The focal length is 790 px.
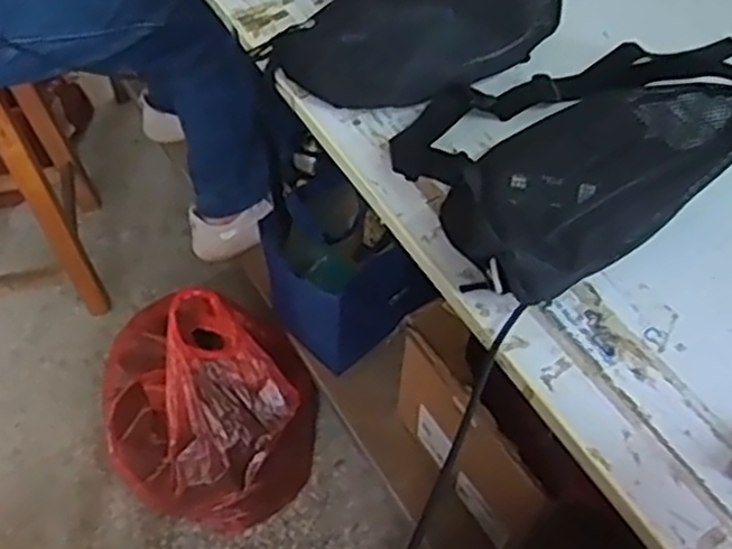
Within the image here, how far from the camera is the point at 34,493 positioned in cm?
128.4

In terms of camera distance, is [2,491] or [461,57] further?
[2,491]

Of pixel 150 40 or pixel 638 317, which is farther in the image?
pixel 150 40

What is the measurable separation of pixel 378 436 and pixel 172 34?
0.64m

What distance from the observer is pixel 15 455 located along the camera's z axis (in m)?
1.32

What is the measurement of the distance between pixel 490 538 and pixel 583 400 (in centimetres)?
59.0

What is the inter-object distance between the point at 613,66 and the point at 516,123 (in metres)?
0.10

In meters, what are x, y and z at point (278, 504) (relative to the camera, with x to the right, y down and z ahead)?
(-0.140, 0.368, 1.268)

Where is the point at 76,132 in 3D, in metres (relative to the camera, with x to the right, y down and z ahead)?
(-0.604, -0.296, 1.635)

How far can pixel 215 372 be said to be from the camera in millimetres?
1160

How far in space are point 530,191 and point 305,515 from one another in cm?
86.5

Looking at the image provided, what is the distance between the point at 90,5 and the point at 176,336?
1.538ft

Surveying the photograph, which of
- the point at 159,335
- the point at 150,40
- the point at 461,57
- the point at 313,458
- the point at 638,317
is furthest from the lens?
the point at 313,458

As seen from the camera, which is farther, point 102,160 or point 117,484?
point 102,160

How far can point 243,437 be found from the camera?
115.9cm

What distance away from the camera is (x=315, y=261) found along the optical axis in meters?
1.25

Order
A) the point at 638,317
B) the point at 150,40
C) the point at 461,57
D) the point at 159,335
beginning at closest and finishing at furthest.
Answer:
the point at 638,317 < the point at 461,57 < the point at 150,40 < the point at 159,335

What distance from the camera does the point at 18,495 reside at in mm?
1279

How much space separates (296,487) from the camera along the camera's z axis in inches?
50.01

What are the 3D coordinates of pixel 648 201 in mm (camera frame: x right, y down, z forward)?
(212, -55, 590)

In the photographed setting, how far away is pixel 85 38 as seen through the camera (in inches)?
36.26

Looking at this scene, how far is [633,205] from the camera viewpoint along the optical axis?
586 mm

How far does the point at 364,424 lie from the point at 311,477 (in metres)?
0.19
